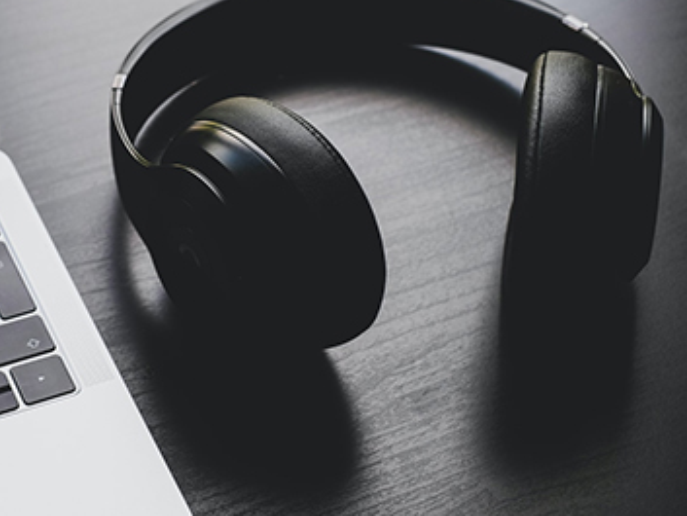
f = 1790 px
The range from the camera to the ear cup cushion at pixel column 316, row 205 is 54.7cm.
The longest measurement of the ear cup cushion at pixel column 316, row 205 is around 7.6cm.
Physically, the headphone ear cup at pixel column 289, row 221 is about 8.3cm in length.
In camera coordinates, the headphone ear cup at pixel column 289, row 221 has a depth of 54.8cm.
